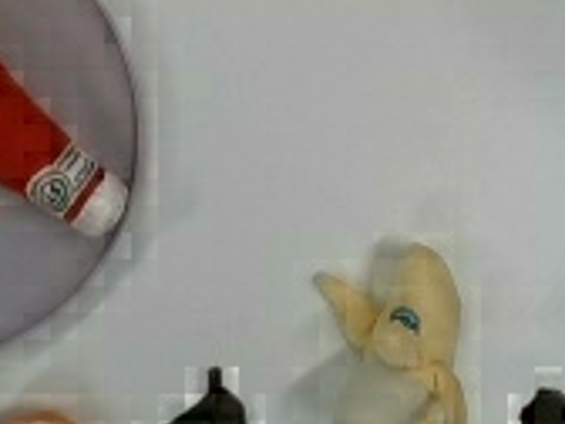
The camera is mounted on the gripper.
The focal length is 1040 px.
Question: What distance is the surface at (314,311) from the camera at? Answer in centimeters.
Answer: Roughly 59 cm

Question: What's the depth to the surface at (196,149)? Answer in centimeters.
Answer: Roughly 59 cm

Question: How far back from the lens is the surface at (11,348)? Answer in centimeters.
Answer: Roughly 57 cm

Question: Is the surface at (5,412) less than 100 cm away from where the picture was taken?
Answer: Yes

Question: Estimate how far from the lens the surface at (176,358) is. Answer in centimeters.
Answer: Roughly 58 cm

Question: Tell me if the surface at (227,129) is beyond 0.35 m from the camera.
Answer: Yes

